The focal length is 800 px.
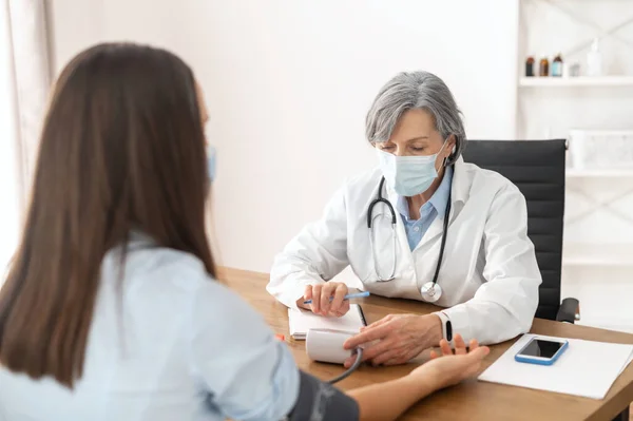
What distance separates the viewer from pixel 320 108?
11.8 ft

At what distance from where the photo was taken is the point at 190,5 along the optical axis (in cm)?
366

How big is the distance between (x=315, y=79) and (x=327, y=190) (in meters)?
0.50

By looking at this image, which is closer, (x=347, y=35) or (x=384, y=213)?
(x=384, y=213)

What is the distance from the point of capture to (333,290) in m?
1.75

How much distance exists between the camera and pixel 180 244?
0.97 m

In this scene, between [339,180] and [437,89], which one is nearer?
[437,89]

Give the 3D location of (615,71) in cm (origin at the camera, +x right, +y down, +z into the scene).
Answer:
(120, -56, 321)

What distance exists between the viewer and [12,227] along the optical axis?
294 centimetres

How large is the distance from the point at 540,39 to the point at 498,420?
7.71ft

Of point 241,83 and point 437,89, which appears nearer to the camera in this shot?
point 437,89

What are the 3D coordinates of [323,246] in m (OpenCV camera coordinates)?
(0.02, 0.10, 2.13)

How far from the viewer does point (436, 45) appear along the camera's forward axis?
338 cm

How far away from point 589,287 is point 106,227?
2846 millimetres

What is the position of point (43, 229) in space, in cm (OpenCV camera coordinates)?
(-32, 2, 93)

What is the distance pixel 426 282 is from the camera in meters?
1.96

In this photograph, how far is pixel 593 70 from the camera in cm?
312

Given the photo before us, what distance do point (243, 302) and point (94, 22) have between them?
2816 mm

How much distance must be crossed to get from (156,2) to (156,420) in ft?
9.97

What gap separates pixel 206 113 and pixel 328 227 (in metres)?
1.01

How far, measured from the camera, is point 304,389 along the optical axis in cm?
100

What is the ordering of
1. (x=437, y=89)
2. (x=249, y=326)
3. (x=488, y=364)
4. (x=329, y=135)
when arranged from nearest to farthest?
(x=249, y=326) → (x=488, y=364) → (x=437, y=89) → (x=329, y=135)

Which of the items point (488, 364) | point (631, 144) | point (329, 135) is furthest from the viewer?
point (329, 135)
